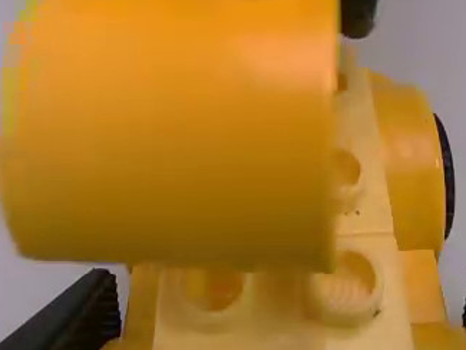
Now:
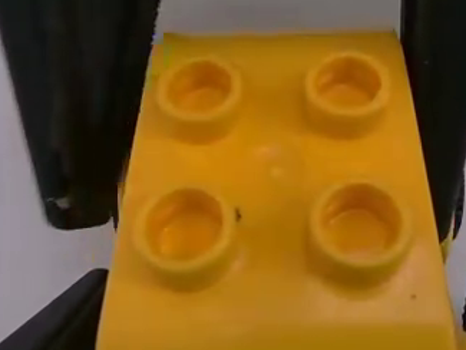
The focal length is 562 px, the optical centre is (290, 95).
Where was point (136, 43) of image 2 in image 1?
moved
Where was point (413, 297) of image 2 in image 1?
moved
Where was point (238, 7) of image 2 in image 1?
hidden
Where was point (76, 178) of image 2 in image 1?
moved
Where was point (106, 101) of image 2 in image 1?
moved
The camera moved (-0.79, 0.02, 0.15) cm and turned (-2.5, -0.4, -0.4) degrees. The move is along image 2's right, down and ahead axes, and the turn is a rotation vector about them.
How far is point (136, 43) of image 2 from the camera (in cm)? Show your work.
In image 1: it moved, so can't triangulate
Depth by eye ≈ 9.2 cm
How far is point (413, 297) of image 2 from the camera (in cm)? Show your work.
In image 1: it moved, so can't triangulate
Depth by eye ≈ 5.4 cm
